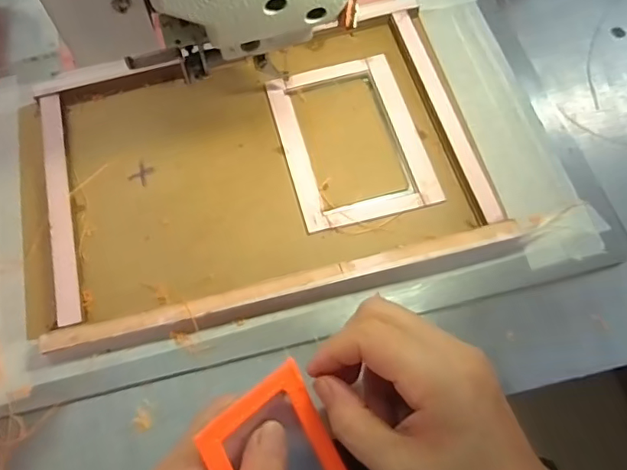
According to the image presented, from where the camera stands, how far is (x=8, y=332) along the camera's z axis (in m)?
0.316

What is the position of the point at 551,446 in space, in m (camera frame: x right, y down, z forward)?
(0.373, 0.334, 0.907)

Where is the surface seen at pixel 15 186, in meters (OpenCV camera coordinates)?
(-0.211, -0.034, 0.348)

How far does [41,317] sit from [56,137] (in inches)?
5.13

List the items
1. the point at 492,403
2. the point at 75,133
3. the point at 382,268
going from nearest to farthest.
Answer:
the point at 492,403 < the point at 382,268 < the point at 75,133

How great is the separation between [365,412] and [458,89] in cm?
24.4

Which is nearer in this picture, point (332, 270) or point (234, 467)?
point (234, 467)

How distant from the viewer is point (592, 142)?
37.3 centimetres

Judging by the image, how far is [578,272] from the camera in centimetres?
34.2

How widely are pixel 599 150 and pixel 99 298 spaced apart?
13.52 inches

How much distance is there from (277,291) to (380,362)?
0.090 metres

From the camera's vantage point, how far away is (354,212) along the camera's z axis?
0.350 metres

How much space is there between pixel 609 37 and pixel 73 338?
0.430 metres

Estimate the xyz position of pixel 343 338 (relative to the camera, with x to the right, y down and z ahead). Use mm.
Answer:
(14, 49, 261)

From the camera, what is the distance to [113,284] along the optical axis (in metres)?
0.327

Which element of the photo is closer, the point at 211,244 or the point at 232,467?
the point at 232,467

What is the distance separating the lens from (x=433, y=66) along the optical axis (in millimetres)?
384

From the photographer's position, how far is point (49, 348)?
11.85 inches

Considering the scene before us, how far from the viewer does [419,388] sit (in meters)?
0.242

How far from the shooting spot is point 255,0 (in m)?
0.237

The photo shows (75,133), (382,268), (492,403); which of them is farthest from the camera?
(75,133)

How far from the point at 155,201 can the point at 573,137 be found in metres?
0.288

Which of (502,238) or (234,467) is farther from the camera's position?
(502,238)
